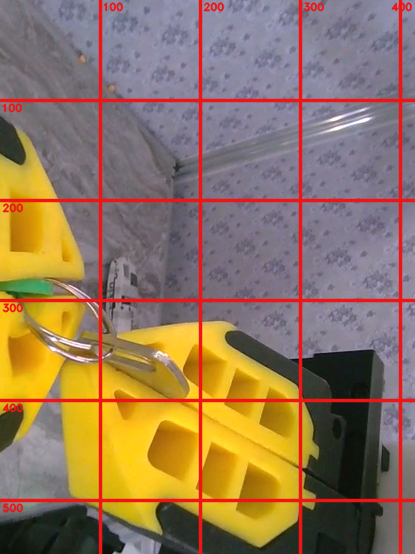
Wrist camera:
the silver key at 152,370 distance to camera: 3 inches
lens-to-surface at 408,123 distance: 29 inches
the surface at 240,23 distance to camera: 25 inches
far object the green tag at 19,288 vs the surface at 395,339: the surface at 395,339
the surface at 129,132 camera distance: 30 inches
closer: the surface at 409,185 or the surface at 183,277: the surface at 409,185
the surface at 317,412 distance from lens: 4 inches
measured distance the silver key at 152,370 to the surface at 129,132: 31 inches
